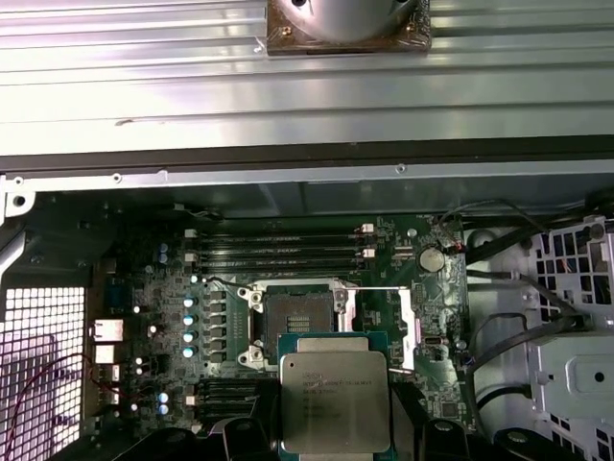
**Estimate the true distance between the bare square socket near column 296, row 312 and pixel column 166, row 209. I need it in centimetres. A rough figure will do. Reply in plain English.**
A straight line from the bare square socket near column 296, row 312 to pixel column 166, row 209 would be 13 cm long.

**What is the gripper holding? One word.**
CPU

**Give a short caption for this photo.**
Gripper holding a processor over a motherboard

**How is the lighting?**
The metal panel at the top is brightly lit, while the inside of the case is darker.

